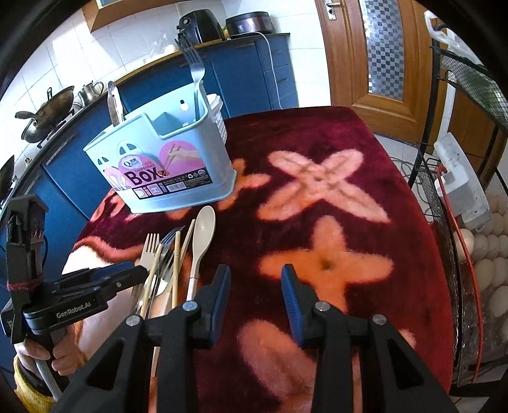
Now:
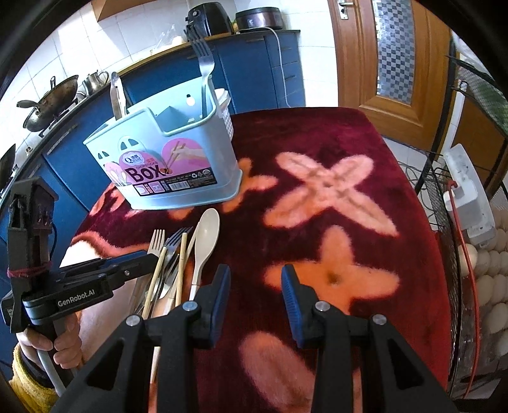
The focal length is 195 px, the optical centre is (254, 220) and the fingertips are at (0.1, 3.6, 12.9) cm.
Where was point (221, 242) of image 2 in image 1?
[217, 238]
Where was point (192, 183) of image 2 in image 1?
[188, 183]
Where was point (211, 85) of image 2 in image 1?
[203, 91]
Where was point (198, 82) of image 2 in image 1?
[190, 88]
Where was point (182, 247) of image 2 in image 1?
[176, 244]
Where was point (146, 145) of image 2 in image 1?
[144, 149]
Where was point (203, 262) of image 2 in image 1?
[200, 256]
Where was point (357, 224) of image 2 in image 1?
[349, 213]
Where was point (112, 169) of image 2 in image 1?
[112, 174]
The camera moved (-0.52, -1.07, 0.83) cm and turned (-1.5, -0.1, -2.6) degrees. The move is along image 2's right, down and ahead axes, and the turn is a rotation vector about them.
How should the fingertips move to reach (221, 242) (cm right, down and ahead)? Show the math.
Same point in image 1: (217, 238)
Lens distortion: small
Without the rotation = (217, 238) rotated by (1.5, 0.1, 2.6) degrees = (217, 231)
Disparity in y = 231 - 242 = -11 px
Pixels from centre = 231 - 220 = 11 px
Depth = (focal length · move down - pixels from centre · move ahead) / disparity = (195 · (-1.07) - 11 · 0.83) / (-11) = (-208.65 - 9.13) / (-11) = -217.78 / (-11) = 19.8 cm
Right of the camera ≈ -3.5 cm
Down from the camera ≈ 2.3 cm
Offset = (right, down, depth) - fingertips = (-3.5, 2.3, 19.8) - (0.1, 3.6, 12.9) = (-3.6, -1.3, 6.9) cm
Between the fingers? no
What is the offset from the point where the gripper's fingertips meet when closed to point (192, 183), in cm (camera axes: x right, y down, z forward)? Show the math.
Same point in image 1: (188, 183)
Lens distortion: small
Without the rotation = (188, 183) rotated by (1.5, 0.1, 2.6) degrees = (190, 175)
Disparity in y = 175 - 183 = -8 px, too small to triangulate
Depth by eye ≈ 21.8 cm
Right of the camera ≈ -7.3 cm
Down from the camera ≈ -4.3 cm
Offset = (right, down, depth) - fingertips = (-7.3, -4.3, 21.8) - (0.1, 3.6, 12.9) = (-7.4, -7.9, 8.9) cm
Between the fingers? no
